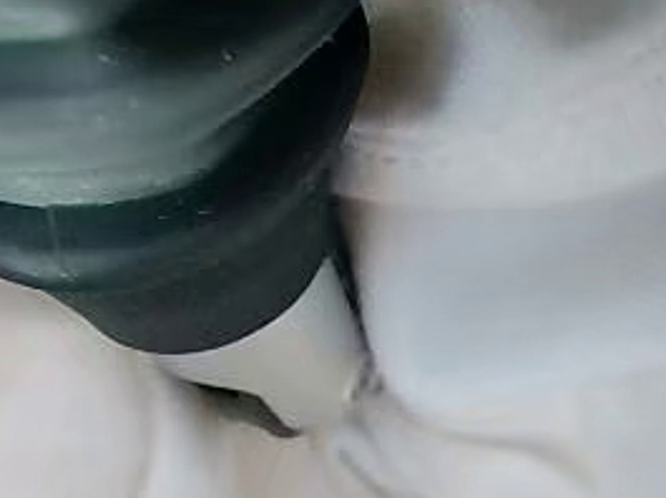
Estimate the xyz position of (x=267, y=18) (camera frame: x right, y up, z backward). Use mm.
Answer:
(-4, 17, -61)

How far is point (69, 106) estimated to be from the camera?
0.203 feet

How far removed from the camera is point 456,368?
7.5 centimetres

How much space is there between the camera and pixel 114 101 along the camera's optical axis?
6.1 centimetres

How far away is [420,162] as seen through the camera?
0.070 meters

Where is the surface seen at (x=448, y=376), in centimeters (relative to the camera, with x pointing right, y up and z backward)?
(1.1, -1.2, -7.6)

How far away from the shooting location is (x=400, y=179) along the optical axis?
0.234ft

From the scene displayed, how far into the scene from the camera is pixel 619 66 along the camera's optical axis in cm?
5.9

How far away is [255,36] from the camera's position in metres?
0.061

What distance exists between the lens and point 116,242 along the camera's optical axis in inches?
2.57

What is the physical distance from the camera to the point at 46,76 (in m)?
0.061
